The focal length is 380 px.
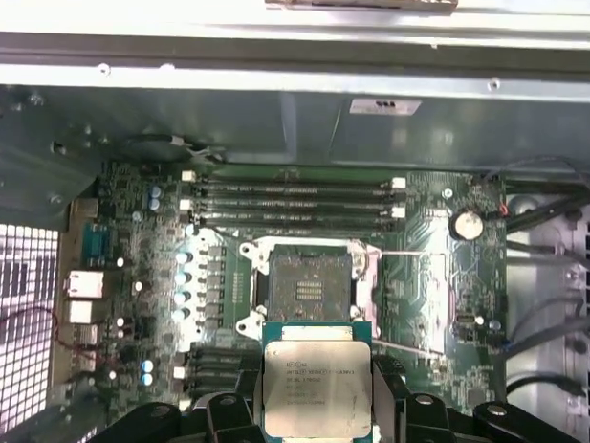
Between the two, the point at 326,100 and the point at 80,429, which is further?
the point at 80,429

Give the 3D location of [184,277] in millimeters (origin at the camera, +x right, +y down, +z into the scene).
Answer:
(-79, 40, 270)

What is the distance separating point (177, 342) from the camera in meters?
0.274

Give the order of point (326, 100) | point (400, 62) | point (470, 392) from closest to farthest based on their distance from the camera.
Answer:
point (400, 62) < point (326, 100) < point (470, 392)

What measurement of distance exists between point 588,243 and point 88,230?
0.368 m

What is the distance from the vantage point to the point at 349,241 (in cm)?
27.6

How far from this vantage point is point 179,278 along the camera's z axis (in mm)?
270

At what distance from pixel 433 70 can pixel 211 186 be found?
7.28 inches

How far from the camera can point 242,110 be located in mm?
184

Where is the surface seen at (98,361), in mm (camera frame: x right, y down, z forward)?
(-137, 97, 260)

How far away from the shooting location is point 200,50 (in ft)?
0.441

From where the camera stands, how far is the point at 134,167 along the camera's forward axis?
28.6 cm

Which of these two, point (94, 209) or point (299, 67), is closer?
point (299, 67)

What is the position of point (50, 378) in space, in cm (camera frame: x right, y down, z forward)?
(-15.6, 10.0, 23.7)

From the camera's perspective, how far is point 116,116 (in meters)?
0.196

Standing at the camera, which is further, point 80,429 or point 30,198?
point 80,429

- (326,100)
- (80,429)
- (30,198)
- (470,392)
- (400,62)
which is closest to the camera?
(400,62)

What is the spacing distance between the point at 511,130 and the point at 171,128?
185mm

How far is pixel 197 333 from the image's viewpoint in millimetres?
274

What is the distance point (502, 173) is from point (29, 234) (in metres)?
0.318

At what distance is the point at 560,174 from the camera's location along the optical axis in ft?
0.919

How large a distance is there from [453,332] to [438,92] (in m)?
0.199
